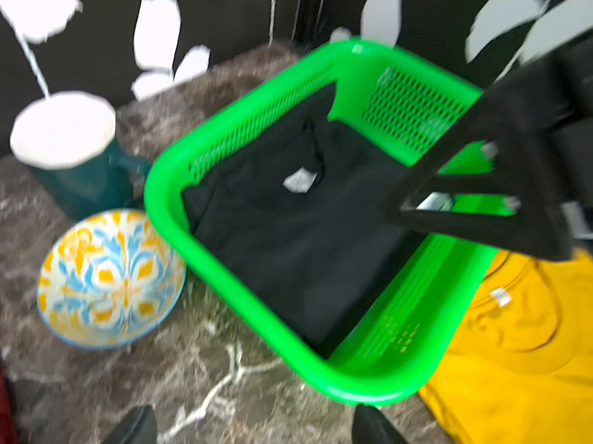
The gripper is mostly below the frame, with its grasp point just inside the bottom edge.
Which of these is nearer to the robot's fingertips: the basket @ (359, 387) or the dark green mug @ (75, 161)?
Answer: The basket.
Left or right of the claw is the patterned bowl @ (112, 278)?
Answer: Left.
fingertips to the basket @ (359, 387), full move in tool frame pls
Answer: 67 mm to the right, then 76 mm down, then 74 mm forward.
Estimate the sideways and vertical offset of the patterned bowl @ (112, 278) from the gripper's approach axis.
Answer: 139 mm to the left, then 80 mm down.
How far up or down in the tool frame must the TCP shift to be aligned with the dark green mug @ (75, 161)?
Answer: 29 mm up.
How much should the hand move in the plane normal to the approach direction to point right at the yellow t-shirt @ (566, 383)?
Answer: 297 mm to the right, then 156 mm down.
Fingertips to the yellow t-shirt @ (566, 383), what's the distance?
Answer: 365 mm.
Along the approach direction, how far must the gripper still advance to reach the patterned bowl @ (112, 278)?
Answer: 198 mm.
